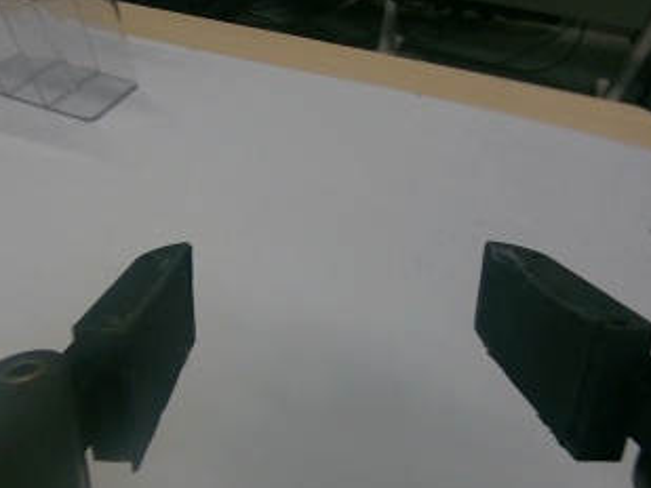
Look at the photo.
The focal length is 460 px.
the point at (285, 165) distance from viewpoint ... 304 millimeters
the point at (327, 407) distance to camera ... 202 millimeters
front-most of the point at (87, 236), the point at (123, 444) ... The point at (123, 444)
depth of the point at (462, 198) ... 294 millimeters
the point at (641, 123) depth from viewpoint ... 394 millimeters
